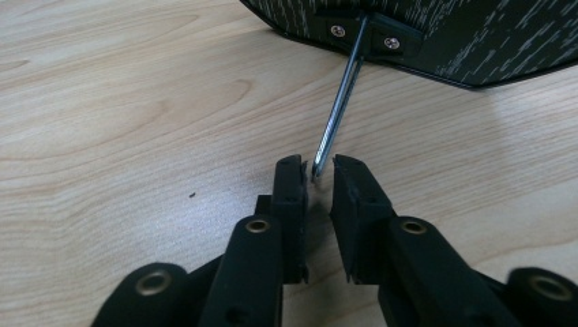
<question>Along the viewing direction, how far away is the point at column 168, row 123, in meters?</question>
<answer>roughly 0.138 m</answer>
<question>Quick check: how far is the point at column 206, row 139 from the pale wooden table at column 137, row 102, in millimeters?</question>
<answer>roughly 45 mm</answer>
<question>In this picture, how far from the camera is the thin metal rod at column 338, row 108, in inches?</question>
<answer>roughly 5.2 in</answer>
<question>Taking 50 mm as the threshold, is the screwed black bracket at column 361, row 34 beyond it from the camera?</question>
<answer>yes</answer>
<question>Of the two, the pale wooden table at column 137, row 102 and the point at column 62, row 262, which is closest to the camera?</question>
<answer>the point at column 62, row 262</answer>
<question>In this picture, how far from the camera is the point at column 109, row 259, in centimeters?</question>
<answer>roughly 11.0 cm</answer>
